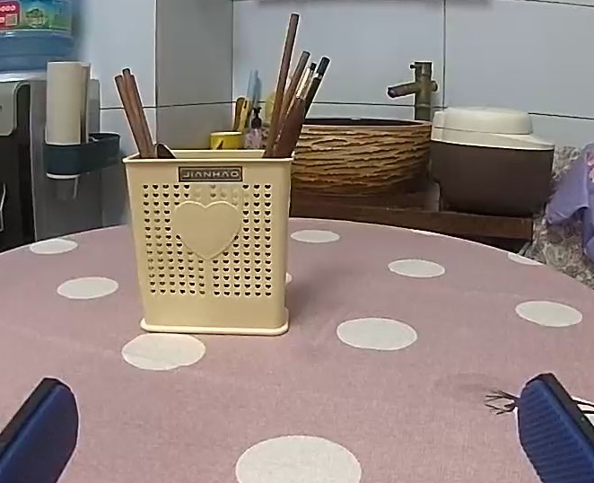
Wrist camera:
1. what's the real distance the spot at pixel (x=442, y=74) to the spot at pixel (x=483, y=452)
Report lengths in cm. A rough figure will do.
121
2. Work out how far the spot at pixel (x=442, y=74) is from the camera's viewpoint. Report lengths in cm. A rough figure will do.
135
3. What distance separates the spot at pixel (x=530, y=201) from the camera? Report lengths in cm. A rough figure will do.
92
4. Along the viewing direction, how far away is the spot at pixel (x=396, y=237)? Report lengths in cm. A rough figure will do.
81
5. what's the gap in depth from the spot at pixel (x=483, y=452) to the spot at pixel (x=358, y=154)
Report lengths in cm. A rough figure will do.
74
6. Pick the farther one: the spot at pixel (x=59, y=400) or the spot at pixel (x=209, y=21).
spot at pixel (x=209, y=21)
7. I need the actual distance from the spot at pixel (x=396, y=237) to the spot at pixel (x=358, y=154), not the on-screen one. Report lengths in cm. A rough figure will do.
29
